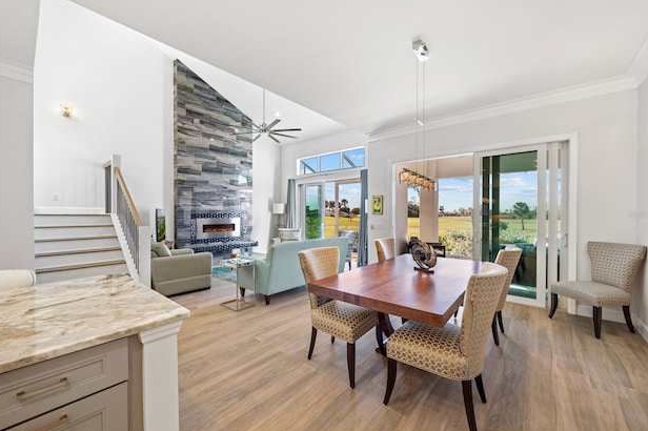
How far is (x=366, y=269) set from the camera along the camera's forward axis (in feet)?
8.79

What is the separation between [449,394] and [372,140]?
14.8 ft

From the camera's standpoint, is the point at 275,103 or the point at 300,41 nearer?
the point at 300,41

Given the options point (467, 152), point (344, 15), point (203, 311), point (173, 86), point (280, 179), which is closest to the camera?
point (344, 15)

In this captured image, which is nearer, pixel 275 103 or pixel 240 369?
pixel 240 369

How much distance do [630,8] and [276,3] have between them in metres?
2.82

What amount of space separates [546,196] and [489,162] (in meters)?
0.88

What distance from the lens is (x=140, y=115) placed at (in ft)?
20.7

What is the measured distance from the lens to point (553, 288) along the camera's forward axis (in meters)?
3.20

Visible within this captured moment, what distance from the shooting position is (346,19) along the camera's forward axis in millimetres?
2233

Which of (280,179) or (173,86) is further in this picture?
(280,179)

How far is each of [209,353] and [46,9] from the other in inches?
280

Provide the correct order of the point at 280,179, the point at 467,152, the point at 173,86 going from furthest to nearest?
the point at 280,179, the point at 173,86, the point at 467,152

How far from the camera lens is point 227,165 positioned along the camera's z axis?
796cm

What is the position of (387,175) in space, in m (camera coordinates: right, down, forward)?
(1.25, -0.80, 5.19)

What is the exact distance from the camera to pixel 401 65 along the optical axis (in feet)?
9.56

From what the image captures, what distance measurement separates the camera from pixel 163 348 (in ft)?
3.60

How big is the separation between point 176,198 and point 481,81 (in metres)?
6.88

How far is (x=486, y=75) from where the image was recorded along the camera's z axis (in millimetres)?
3102

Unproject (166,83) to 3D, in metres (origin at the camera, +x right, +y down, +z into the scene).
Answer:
(-3.98, -3.35, 6.81)

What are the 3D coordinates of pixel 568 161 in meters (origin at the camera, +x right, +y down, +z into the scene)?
(3.23, -0.72, 3.44)

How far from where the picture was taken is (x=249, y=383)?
6.86 feet

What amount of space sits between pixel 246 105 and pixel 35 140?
4.51 m
